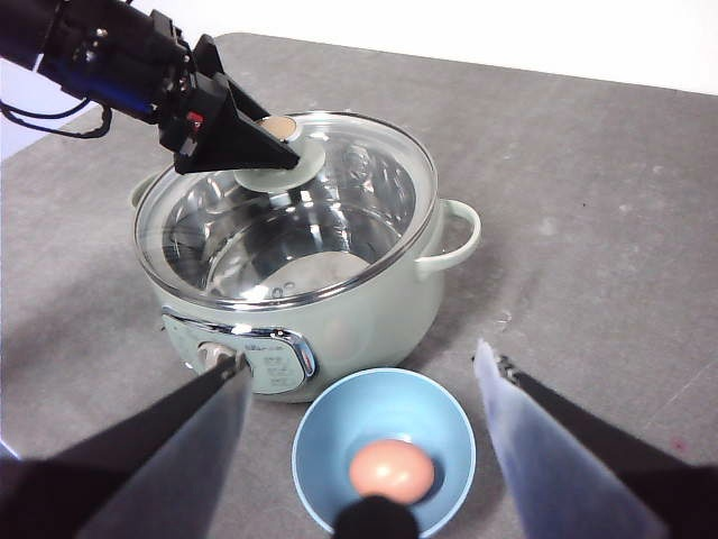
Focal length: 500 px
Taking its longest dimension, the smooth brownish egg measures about 5.8 centimetres.
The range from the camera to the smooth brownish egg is 34.2 centimetres.
